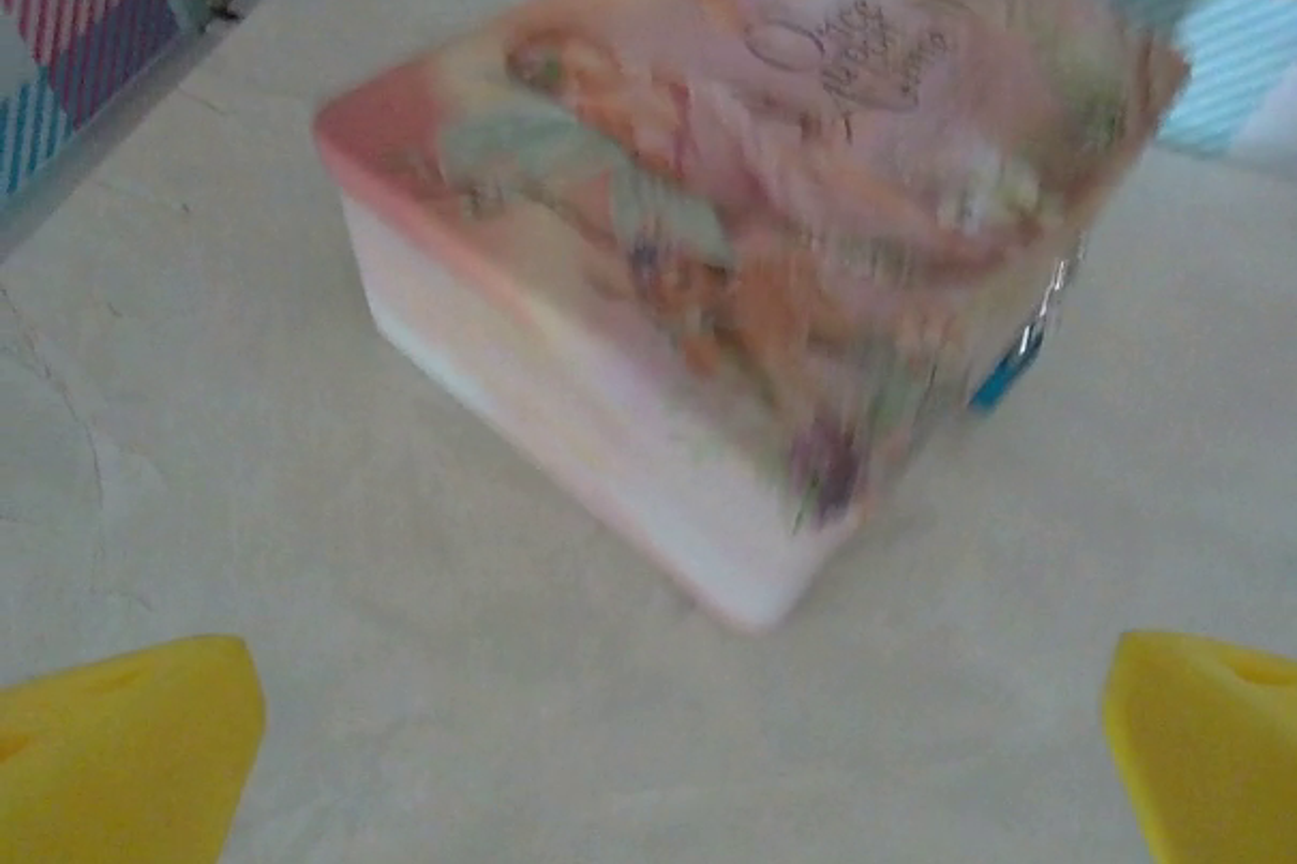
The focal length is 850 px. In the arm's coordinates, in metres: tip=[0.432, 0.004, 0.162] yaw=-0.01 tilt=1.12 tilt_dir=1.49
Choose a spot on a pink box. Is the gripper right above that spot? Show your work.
Pink box: at (712, 219)
Spot straight below the gripper: (594, 862)
Gap right in the picture: about 0.018 m
Gap up in the picture: about 0.131 m
Picture right, in the arm's axes = (cos(yaw), sin(yaw)) = (cos(-0.01), sin(-0.01)) = (1.000, -0.010)
Picture up, in the arm's axes = (-sin(yaw), cos(yaw)) = (0.010, 1.000)
Move = gap right * picture right + gap up * picture up = 0.018 * (1.000, -0.010) + 0.131 * (0.010, 1.000) = (0.019, 0.131) m
Target = tip + move = (0.432, 0.004) + (0.019, 0.131) = (0.451, 0.135) m
Length of the move = sqrt(0.019^2 + 0.131^2) = 0.132 m
Lined up (within 0.02 m)? 0.132 >= 0.02, so no
